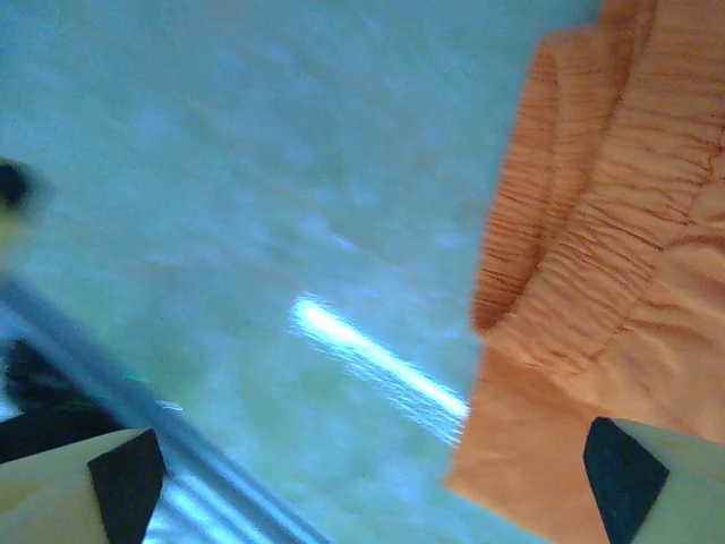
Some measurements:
The spot at pixel [399, 321] or the spot at pixel [56, 519]: which one is farther away from the camera? Format: JSON -> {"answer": "spot at pixel [399, 321]"}
Please tell me the depth of the spot at pixel [259, 493] as seen from the camera. (in m) Format: JSON -> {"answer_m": 0.322}
What's the range from the camera to the spot at pixel [147, 162]? (in m) Format: JSON -> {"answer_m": 0.311}
Say whether the spot at pixel [414, 468] is located less than 0.36 meters from the camera that shot this. Format: JSON -> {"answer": true}
I'm checking: the spot at pixel [542, 383] further than 0.1 meters from the camera? Format: JSON -> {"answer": true}
Are the camera and the spot at pixel [423, 422] separated by more than 0.1 meters? Format: JSON -> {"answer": true}
